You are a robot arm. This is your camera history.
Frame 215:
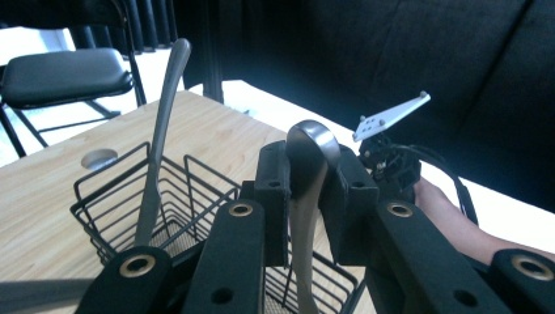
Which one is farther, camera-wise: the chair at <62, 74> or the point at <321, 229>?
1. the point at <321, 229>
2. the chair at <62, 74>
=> 2
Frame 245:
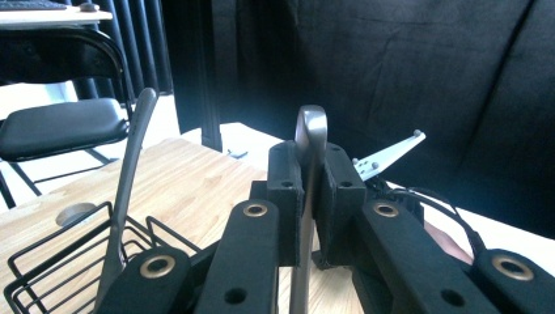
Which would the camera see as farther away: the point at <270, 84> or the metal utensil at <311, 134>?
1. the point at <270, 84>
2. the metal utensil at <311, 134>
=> 1
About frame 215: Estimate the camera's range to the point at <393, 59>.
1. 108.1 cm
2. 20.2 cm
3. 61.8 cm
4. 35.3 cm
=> 1
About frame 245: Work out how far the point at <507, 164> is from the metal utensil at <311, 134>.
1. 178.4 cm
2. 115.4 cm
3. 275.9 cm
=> 2
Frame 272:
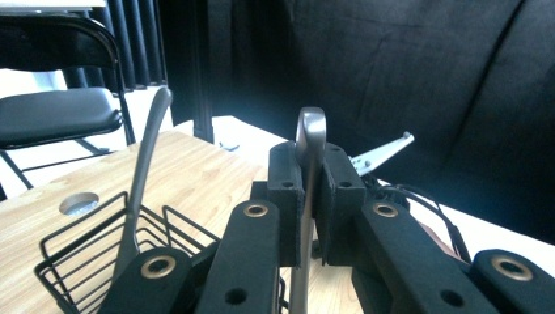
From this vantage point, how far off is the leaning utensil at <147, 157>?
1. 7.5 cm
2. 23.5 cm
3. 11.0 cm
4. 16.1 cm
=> 2
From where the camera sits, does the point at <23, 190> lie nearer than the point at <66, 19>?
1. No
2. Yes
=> 1
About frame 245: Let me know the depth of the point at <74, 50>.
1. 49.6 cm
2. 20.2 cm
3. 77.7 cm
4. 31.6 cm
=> 3
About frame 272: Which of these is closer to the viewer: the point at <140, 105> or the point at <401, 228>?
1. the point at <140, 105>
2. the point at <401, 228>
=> 2
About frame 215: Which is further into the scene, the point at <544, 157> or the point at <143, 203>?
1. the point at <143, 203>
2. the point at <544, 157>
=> 2
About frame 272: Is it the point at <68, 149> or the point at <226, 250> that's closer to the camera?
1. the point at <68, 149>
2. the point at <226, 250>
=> 2
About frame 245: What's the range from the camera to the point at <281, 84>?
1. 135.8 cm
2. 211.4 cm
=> 1
